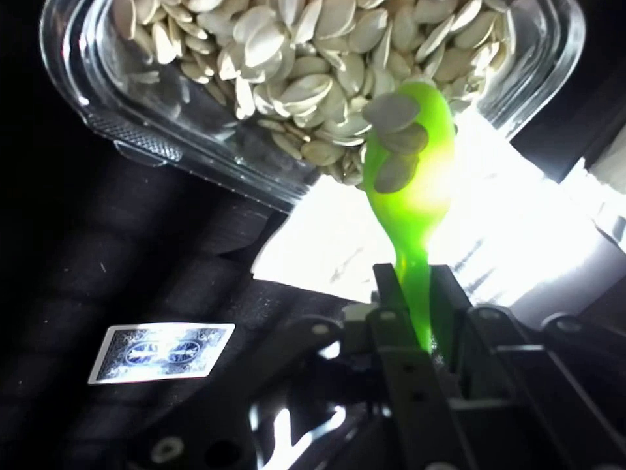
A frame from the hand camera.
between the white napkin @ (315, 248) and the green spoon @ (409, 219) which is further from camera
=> the white napkin
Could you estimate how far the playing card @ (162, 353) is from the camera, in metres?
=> about 0.361 metres
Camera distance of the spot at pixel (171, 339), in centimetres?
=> about 35.5 centimetres
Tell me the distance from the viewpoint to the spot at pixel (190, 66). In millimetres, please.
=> about 188 millimetres
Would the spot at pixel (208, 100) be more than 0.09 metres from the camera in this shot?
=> yes
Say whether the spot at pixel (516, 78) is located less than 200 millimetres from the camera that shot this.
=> no
